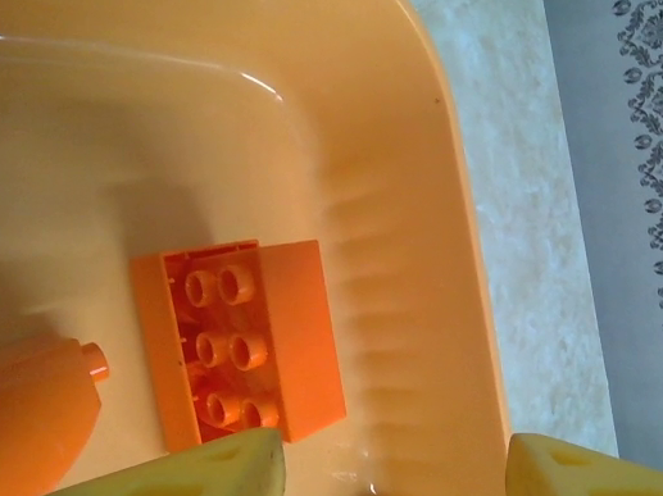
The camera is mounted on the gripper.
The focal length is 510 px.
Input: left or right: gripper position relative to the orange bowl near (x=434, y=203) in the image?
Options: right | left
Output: left
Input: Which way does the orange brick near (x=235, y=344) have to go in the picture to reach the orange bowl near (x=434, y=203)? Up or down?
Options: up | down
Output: up
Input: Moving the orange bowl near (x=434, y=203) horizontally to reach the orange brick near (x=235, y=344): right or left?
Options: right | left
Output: left
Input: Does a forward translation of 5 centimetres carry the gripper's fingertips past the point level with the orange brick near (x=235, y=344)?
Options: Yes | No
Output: Yes
